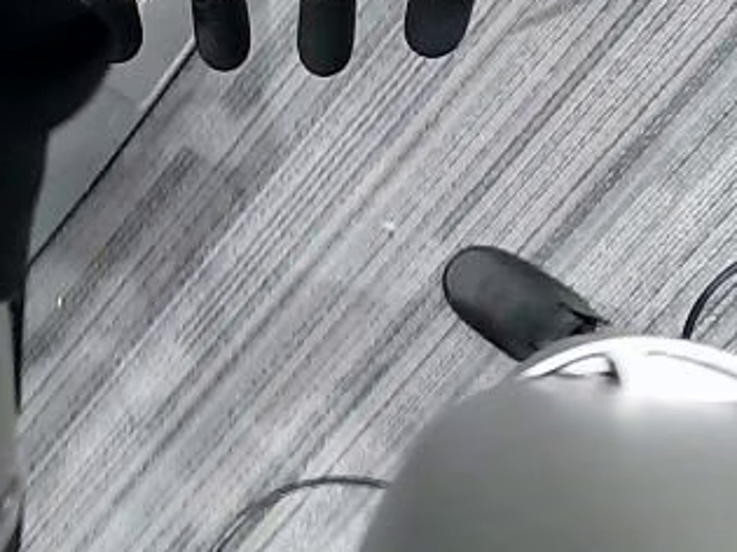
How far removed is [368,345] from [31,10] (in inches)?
21.48

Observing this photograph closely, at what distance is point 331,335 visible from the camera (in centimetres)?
59.9

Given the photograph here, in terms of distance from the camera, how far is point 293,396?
0.601 metres

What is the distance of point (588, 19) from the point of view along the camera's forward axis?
0.591 metres

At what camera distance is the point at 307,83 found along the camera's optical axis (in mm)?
608

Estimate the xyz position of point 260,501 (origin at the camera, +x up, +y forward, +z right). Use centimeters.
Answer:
(-18.3, 60.4, -8.9)

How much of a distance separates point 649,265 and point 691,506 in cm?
43.4

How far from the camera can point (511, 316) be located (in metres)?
0.554

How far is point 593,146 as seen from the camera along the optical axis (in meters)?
0.587

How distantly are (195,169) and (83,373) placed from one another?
20.6cm

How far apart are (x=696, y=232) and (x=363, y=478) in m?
0.305

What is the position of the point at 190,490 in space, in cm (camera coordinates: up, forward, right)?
(-17.9, 61.2, -14.9)

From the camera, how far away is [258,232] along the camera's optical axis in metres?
0.608

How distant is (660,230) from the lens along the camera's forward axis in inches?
22.85

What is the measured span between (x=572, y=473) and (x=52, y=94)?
6.36 inches

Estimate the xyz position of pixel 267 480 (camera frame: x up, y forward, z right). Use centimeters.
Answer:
(-16.6, 60.3, -8.3)

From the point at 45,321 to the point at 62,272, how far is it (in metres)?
0.047

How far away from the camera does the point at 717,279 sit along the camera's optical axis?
1.883 ft
